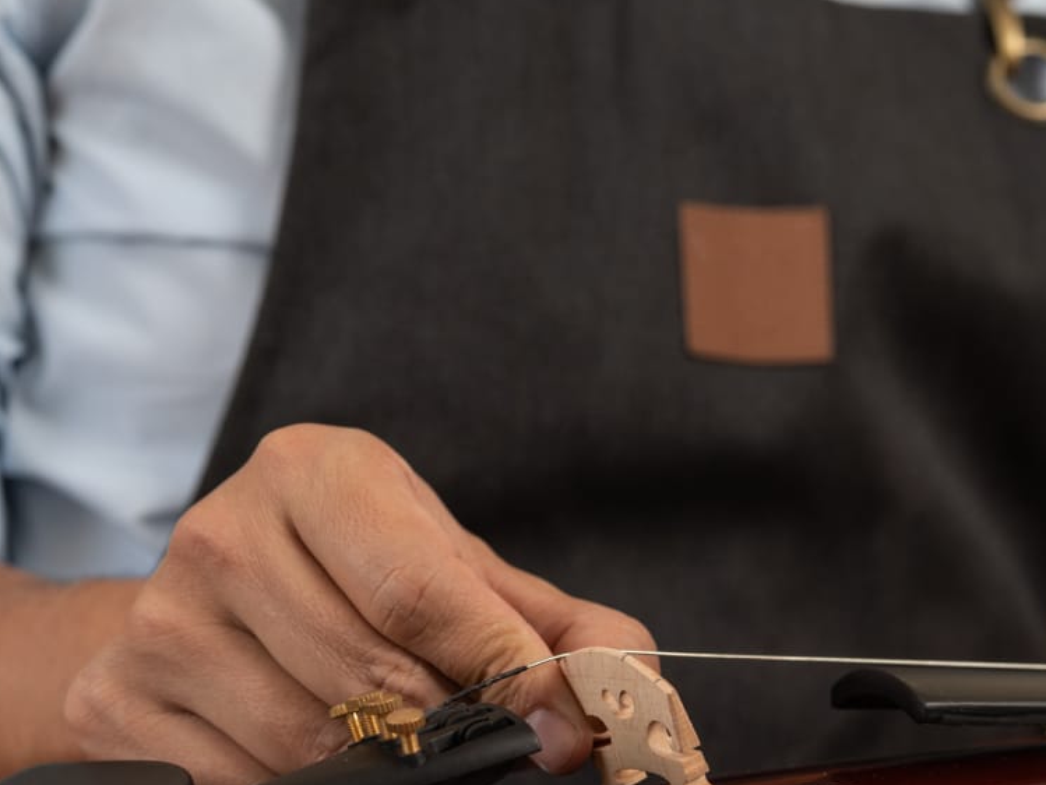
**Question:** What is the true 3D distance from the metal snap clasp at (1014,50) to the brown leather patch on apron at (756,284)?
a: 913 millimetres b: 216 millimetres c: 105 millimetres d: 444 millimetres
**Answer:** c

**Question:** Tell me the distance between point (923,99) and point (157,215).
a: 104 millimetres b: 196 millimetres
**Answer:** b

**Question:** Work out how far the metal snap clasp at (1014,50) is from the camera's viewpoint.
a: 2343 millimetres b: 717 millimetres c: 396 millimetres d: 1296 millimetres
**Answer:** b

